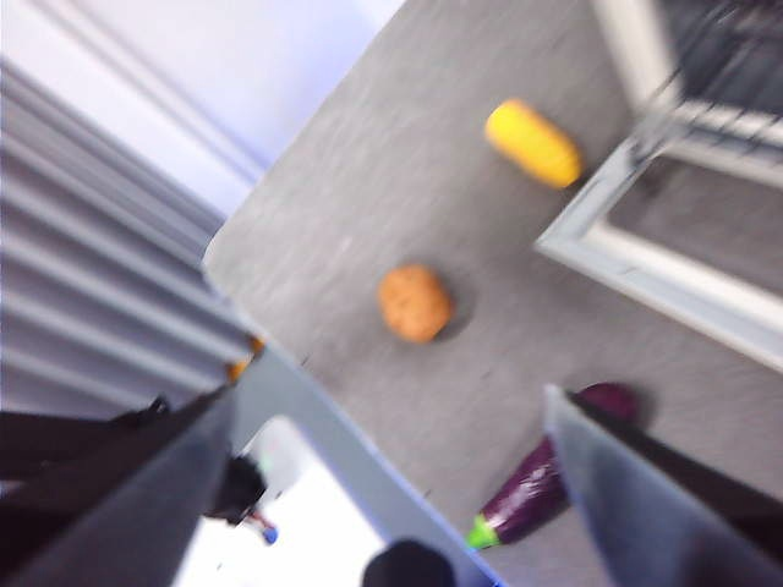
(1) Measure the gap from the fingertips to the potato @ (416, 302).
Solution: roughly 0.38 m
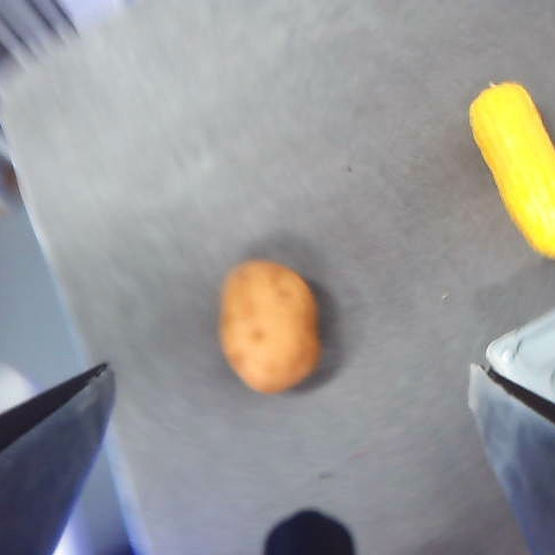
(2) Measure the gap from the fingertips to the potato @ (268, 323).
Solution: roughly 0.18 m
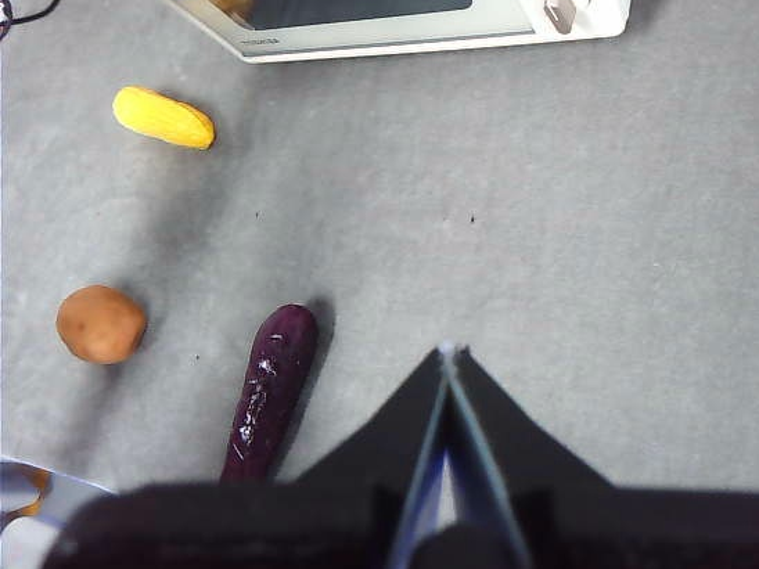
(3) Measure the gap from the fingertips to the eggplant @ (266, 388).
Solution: roughly 0.37 m
